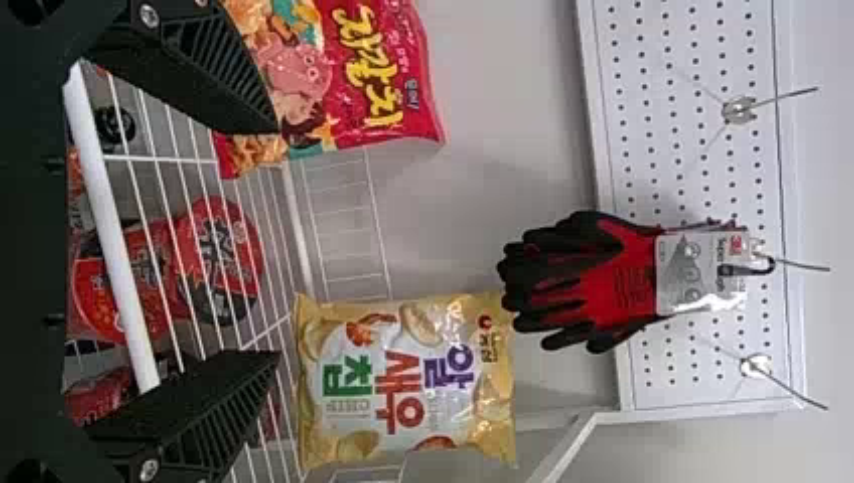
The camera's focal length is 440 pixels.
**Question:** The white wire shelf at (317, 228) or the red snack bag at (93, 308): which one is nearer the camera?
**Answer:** the red snack bag

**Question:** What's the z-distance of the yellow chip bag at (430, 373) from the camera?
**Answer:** about 45.0 centimetres

